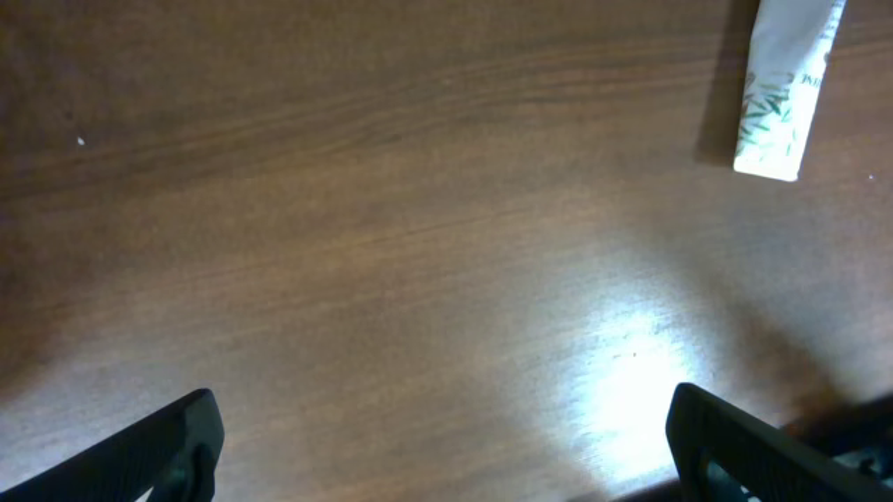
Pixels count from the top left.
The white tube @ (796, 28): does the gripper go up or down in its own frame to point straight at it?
up
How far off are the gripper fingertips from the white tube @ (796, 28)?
430 millimeters
